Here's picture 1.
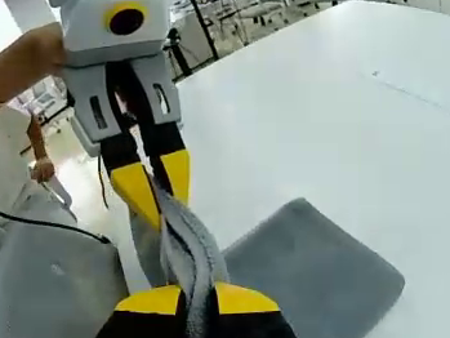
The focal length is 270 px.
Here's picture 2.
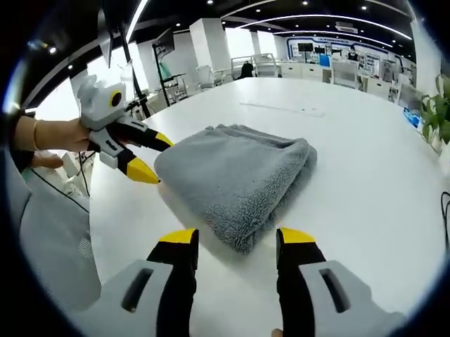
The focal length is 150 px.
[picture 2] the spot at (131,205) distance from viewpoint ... 0.21 metres
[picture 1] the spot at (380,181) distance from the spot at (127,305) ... 0.34 metres
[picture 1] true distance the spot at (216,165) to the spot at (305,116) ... 0.18 metres
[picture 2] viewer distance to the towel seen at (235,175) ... 0.15 metres
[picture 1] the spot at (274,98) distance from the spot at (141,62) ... 0.41 metres
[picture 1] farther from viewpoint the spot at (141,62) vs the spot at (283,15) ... The spot at (283,15)
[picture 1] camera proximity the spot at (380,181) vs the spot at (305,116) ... The spot at (380,181)
